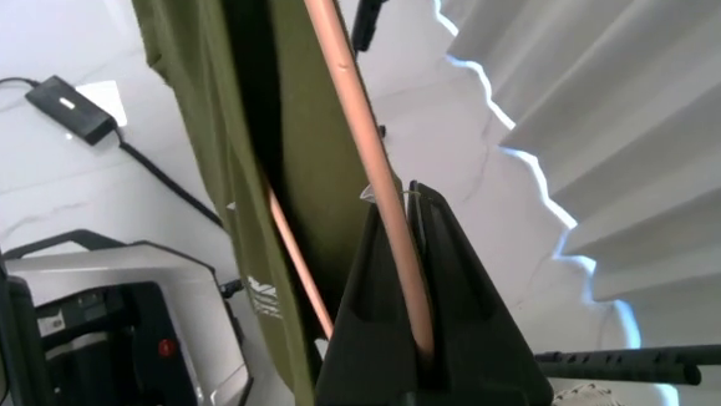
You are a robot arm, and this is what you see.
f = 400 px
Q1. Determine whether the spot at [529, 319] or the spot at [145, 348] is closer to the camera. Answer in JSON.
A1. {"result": "spot at [145, 348]"}

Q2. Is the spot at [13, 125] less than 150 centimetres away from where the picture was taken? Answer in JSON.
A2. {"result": true}

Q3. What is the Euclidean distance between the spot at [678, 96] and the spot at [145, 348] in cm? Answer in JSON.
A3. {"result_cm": 125.6}

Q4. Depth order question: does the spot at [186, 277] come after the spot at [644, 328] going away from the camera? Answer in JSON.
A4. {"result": false}

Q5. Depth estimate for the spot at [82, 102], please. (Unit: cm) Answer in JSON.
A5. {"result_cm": 109.2}

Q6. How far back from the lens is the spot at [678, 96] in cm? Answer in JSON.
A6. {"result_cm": 89.7}

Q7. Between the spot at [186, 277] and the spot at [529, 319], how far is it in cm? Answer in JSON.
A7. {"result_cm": 95.3}

